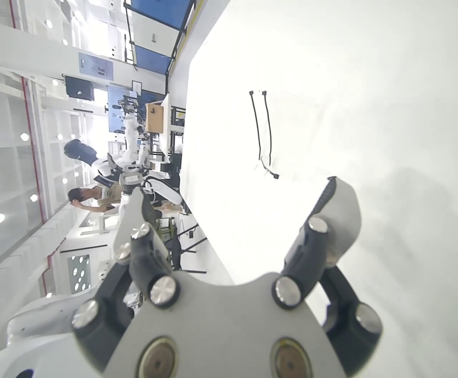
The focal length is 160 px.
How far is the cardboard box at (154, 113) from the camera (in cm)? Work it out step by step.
Real size ~ 29.4 cm
Edge pixels: (154, 103), (154, 132)
Apparent size = 132 - 103 = 29 px
Depth = focal length * real size / apparent size = 160 * 29.4 / 29 = 162.2 cm
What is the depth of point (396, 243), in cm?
11.5
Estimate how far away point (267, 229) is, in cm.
24.8
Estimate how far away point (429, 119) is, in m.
0.103
